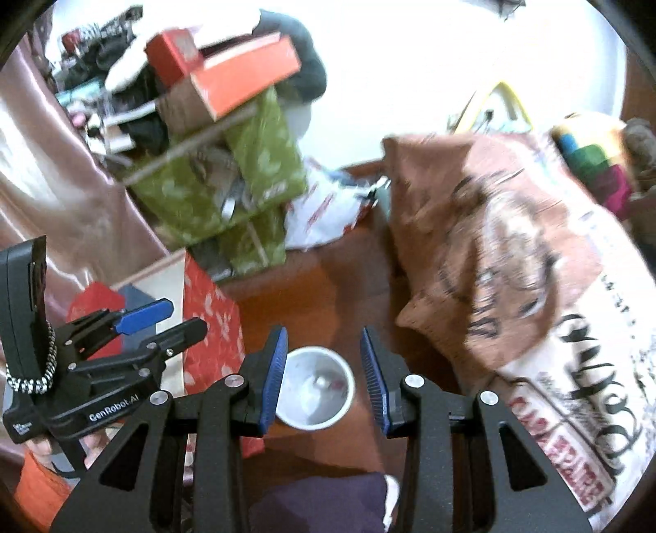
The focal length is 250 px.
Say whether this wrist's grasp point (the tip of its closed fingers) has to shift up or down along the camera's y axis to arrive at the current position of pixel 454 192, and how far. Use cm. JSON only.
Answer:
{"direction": "up", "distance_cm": 15.2}

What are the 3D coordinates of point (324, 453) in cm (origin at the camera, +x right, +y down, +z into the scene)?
(1.3, 48.3, 54.4)

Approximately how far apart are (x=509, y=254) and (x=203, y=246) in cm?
86.1

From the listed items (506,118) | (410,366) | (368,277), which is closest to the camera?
(410,366)

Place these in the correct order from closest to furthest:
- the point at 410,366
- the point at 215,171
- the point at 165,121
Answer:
the point at 165,121 → the point at 215,171 → the point at 410,366

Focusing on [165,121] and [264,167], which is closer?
[165,121]

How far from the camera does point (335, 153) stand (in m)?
1.033

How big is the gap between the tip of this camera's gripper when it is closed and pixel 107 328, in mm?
173

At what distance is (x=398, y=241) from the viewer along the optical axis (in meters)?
0.525

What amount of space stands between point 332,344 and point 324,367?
0.369ft

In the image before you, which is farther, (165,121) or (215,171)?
(215,171)

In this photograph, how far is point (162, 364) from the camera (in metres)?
0.123

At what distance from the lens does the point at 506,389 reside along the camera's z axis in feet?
0.744

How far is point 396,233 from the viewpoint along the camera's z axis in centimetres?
53.8

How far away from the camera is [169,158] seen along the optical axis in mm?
427

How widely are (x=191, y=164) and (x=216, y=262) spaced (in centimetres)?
47.2

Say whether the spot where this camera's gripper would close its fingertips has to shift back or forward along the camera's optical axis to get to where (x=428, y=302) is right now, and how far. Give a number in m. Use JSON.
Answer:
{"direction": "forward", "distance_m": 0.215}

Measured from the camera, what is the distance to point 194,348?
0.479 meters

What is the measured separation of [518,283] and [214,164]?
0.615 meters

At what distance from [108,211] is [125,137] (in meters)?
0.208

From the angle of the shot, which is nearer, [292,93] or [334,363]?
[334,363]

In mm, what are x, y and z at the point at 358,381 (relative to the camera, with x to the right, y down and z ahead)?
(107, 302, 645)

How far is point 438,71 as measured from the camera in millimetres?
730

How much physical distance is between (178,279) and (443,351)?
0.586 m

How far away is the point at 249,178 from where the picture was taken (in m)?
0.539

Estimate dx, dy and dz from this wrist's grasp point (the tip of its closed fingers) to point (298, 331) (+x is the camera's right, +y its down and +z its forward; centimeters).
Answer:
(-6.6, 15.1, 63.8)

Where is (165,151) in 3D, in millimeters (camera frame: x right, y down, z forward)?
(-321, -248, 410)
